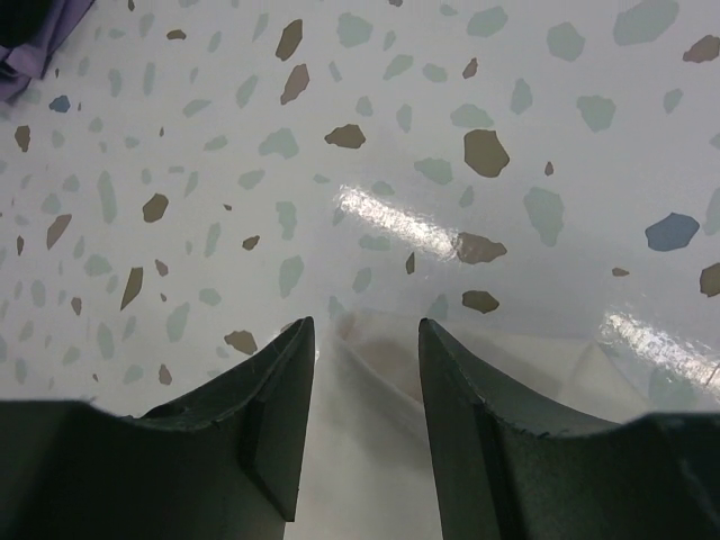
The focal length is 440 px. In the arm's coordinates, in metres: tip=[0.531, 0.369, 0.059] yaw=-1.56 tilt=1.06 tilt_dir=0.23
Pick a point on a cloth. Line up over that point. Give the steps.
Cloth: pixel (24, 64)
Spot straight below the gripper: (397, 331)
Gap right in the image ≈ -0.233 m
Gap up in the image ≈ 0.165 m
Image right, in the arm's axes = (cos(yaw), sin(yaw)) = (cos(-1.56), sin(-1.56)) = (0.011, -1.000)
Image up, in the arm's axes = (-sin(yaw), cos(yaw)) = (1.000, 0.011)
Move = gap right × image right + gap up × image up = -0.233 × (0.011, -1.000) + 0.165 × (1.000, 0.011) = (0.162, 0.235) m
New position = tip + move = (0.531, 0.369) + (0.162, 0.235) = (0.693, 0.604) m
Length of the move = √(0.162² + 0.235²) = 0.285 m
Lined up before moving (within 0.02 m)? 0.285 ≥ 0.02, so no
